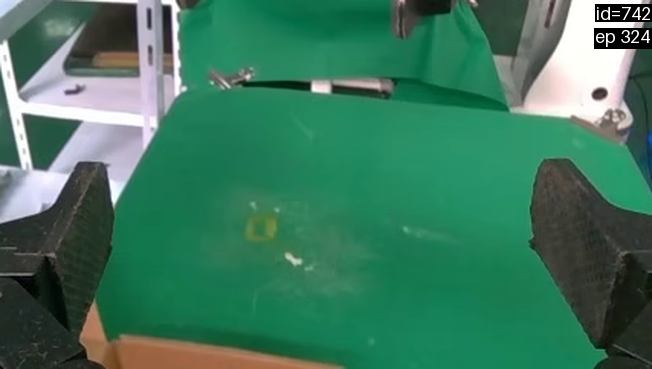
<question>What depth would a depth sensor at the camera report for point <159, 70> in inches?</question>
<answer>Approximately 31.4 inches.</answer>
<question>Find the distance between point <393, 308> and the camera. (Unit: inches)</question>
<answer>Approximately 24.5 inches.</answer>
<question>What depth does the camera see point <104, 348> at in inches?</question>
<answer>Approximately 19.6 inches.</answer>
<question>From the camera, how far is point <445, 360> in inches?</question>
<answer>Approximately 23.0 inches.</answer>
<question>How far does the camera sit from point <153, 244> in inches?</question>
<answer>Approximately 25.9 inches.</answer>
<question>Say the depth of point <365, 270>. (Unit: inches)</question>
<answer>Approximately 25.9 inches.</answer>
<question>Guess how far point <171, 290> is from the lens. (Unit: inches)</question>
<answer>Approximately 24.1 inches.</answer>
